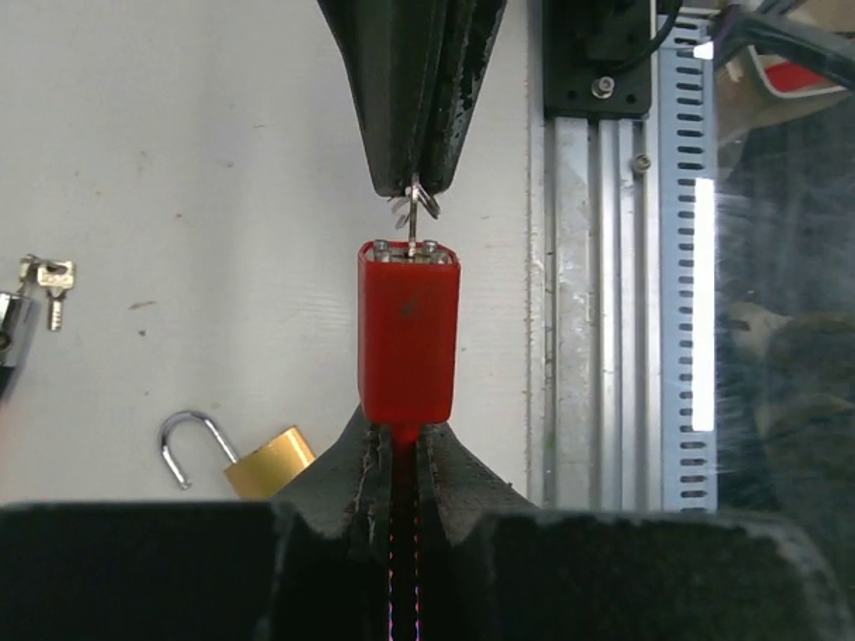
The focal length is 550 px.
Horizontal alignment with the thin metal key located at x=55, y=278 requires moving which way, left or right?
left
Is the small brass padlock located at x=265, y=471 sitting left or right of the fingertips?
left
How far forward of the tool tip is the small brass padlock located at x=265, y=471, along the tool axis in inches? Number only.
2.4
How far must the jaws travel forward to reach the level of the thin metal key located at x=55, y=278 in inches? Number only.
5.7
